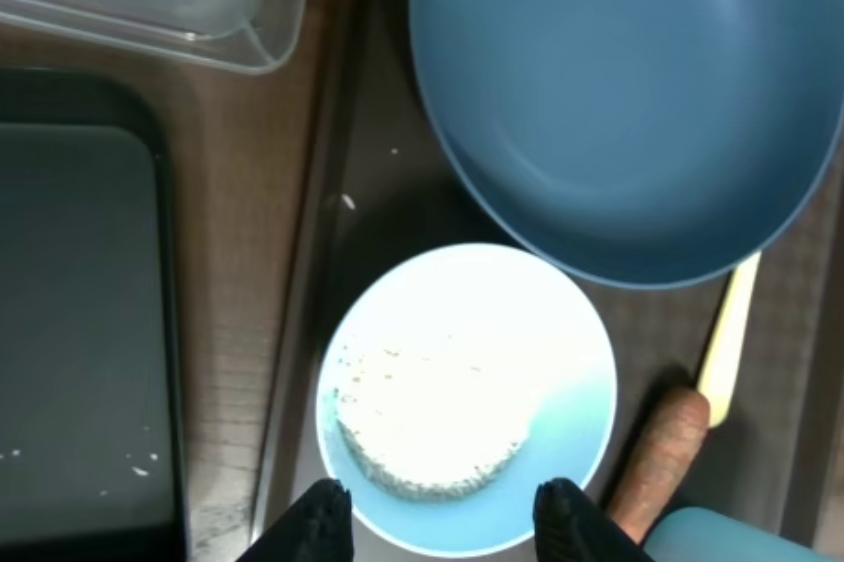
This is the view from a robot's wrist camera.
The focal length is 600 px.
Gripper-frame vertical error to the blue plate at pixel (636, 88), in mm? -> Move the gripper 38 mm up.
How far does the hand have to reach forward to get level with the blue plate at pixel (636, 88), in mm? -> 231 mm along the approach axis.
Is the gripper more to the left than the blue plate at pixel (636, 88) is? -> Yep.
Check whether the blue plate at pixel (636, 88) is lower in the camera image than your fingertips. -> Nope.
